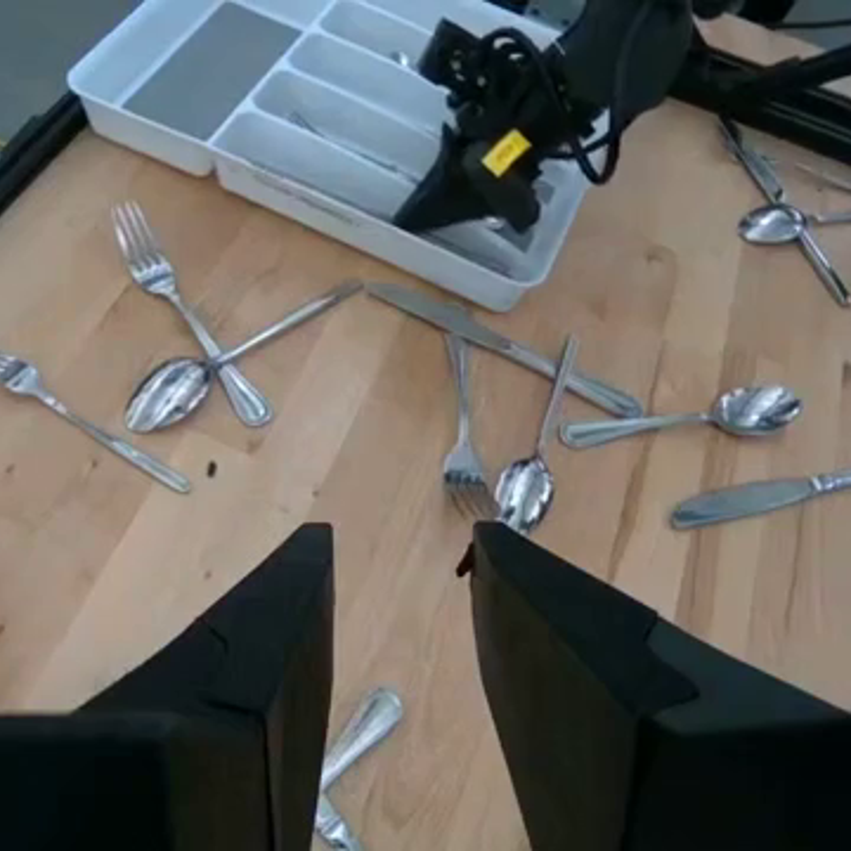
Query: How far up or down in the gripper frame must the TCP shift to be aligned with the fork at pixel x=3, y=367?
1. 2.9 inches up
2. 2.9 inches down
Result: 2
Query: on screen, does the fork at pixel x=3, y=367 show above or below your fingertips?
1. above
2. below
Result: 1
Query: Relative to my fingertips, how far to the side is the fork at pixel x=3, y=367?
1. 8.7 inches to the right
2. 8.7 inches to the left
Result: 2
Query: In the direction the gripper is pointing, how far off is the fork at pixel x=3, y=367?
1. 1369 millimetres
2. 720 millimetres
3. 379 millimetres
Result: 3
